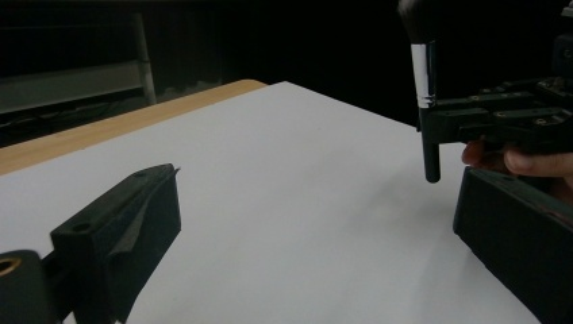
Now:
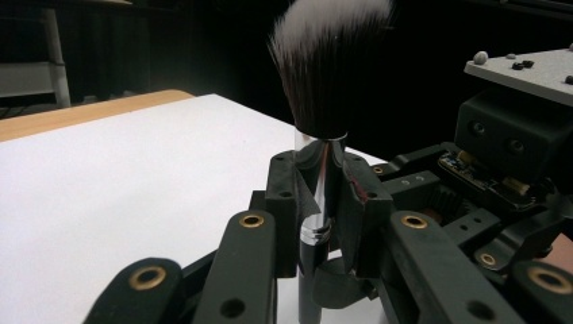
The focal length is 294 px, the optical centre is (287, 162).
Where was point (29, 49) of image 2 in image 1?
[122, 50]
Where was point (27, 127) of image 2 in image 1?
[134, 122]
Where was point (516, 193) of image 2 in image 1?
out of view
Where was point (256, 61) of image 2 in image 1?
[322, 43]
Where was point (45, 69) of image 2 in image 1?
[135, 67]
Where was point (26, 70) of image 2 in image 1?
[121, 69]
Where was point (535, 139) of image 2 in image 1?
out of view
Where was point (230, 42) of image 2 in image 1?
[295, 25]
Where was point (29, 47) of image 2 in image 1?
[122, 49]
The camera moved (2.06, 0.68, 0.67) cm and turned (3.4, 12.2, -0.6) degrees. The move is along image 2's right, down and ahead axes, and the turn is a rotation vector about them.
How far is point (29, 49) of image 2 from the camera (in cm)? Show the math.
Match in image 1: (122, 50)
Lens distortion: small
Without the rotation = (122, 50) rotated by (-3.4, -12.2, 0.6) degrees = (34, 51)
Parallax in x = 34 − 29 = 5 px, too small to triangulate
Depth by eye ≈ 133.7 cm
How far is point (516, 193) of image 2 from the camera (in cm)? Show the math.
Match in image 1: out of view, so can't triangulate
Depth by eye ≈ 14.2 cm
